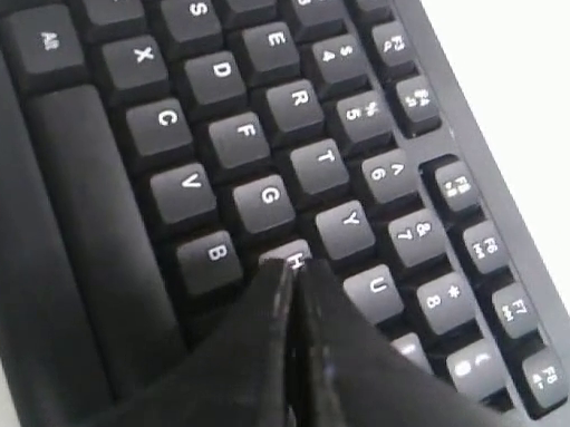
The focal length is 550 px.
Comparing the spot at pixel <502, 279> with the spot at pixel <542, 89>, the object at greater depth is the spot at pixel <542, 89>.
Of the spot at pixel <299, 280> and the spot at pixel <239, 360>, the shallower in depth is the spot at pixel <239, 360>.
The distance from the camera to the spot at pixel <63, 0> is 14.7 cm.
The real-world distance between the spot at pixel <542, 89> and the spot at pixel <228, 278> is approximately 14.7 cm.
